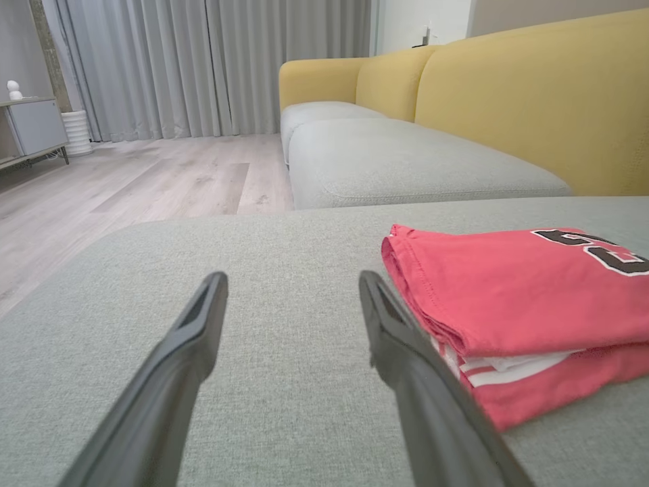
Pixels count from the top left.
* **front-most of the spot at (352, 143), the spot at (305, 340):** The spot at (305, 340).
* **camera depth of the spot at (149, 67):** 128 inches.
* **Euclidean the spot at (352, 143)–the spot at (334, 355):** 33 inches.
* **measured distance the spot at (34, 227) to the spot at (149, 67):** 103 inches.
